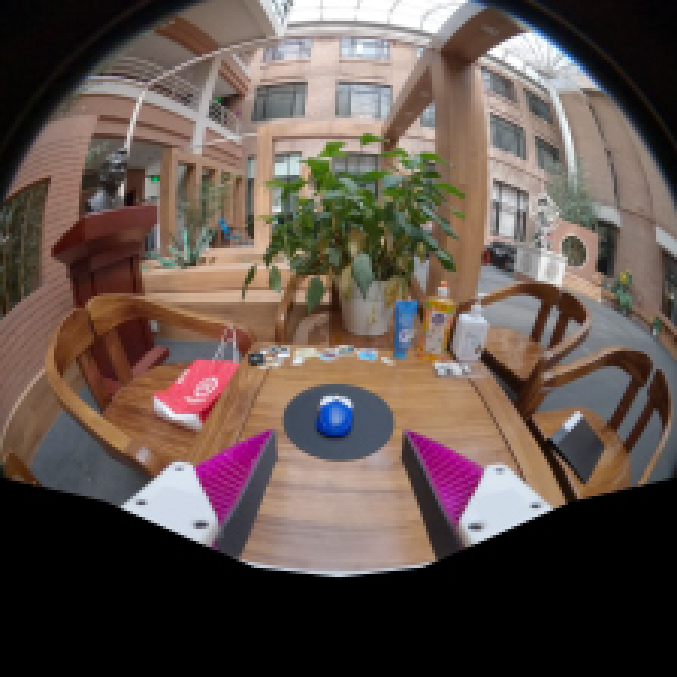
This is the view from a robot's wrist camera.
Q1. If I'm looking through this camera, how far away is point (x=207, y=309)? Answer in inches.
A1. 68 in

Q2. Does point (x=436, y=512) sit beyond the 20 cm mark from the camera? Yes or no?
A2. no

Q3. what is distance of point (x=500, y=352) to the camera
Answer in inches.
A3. 45 in

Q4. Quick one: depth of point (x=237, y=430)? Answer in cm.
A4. 44 cm

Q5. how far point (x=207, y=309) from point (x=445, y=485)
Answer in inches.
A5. 76 in

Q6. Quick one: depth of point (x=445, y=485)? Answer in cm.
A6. 10 cm

